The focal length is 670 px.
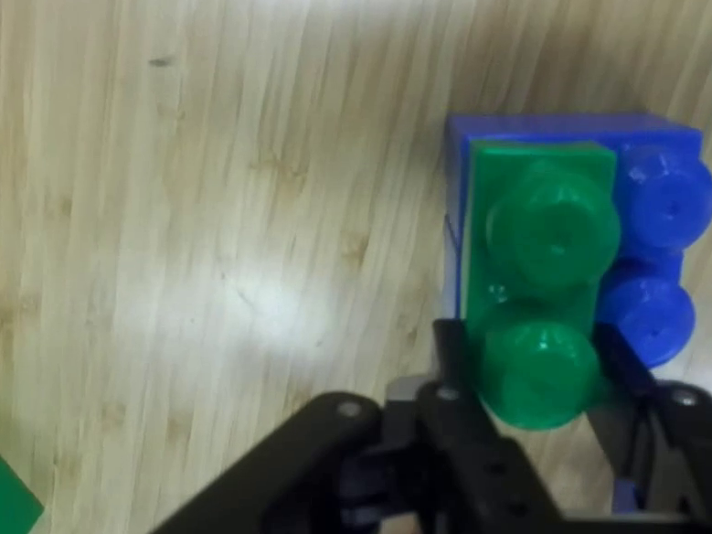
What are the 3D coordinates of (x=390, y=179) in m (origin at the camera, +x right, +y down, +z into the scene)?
(0.011, -0.028, 0.215)

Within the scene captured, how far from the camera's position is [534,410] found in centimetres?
14.5

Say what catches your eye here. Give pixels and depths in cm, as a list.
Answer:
- small dark-green block [542, 227]: 13.6 cm

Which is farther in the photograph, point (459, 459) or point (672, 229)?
point (672, 229)

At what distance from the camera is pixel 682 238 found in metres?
0.158

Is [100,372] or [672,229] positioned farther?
[100,372]

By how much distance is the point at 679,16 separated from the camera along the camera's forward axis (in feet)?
0.634

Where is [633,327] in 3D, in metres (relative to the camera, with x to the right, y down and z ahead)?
(0.070, 0.015, 0.163)

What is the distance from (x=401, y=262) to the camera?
0.734 ft

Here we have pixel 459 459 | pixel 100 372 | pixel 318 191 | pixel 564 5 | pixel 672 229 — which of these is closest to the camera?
pixel 459 459

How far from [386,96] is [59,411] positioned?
161 mm

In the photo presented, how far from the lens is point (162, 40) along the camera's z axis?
0.672 ft

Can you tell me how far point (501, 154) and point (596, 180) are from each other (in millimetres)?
21

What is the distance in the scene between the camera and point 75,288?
0.763ft

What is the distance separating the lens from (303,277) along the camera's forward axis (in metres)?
0.227

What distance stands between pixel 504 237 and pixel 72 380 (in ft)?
0.570

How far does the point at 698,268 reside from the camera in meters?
0.218

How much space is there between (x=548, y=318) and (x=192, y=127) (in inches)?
4.96
